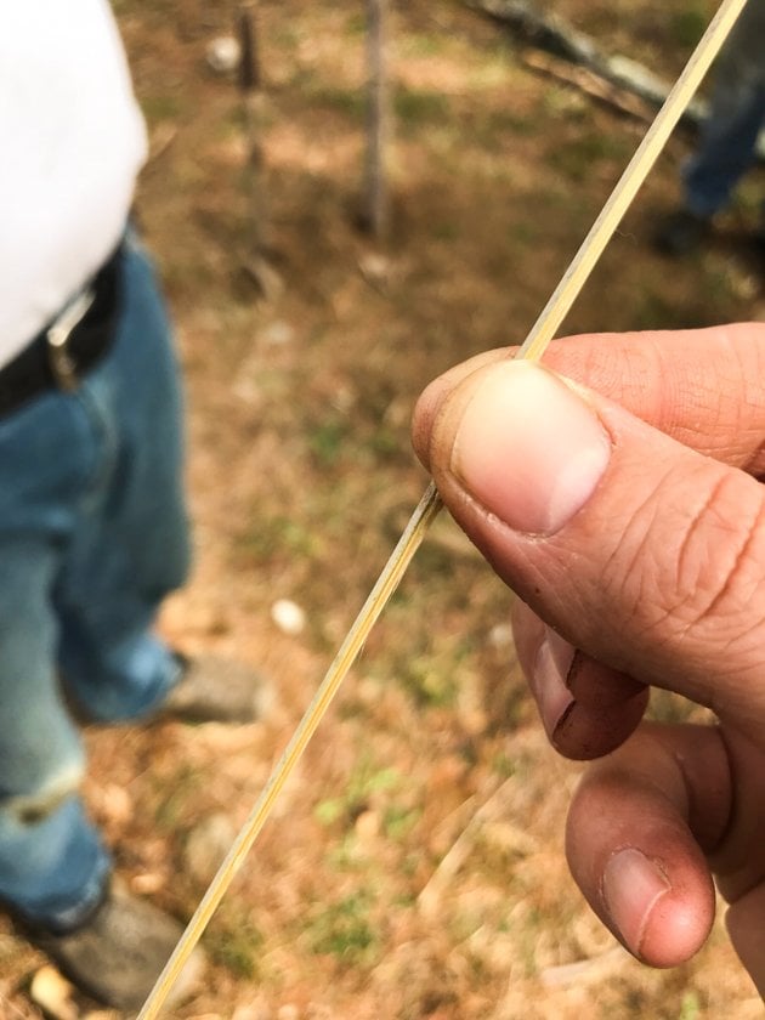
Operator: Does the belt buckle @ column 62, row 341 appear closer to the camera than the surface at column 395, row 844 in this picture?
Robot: yes
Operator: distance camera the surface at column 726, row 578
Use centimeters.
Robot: approximately 49.6 centimeters
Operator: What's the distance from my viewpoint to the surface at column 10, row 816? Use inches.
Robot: approximately 29.6 inches
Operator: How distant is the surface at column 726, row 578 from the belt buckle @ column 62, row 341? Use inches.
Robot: approximately 13.3 inches
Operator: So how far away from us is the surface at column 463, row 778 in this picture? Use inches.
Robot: approximately 37.3 inches
